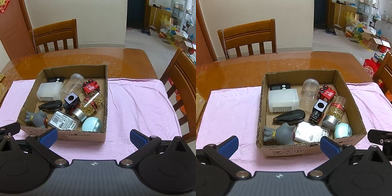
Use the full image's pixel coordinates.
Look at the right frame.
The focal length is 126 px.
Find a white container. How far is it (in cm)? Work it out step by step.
Location: (283, 99)
Edge pixels: (268, 102), (299, 99)
Size in pixels = sqrt((299 - 268)**2 + (102 - 99)**2) = 31 px
True size ~ 8.4 cm
Distance from the camera = focal length * true size / size in pixels = 126 * 8.4 / 31 = 34.1 cm
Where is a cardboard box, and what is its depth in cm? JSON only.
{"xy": [312, 146], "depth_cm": 25.0}
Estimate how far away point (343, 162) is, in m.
0.07
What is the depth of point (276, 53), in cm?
61.2
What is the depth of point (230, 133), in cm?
34.9
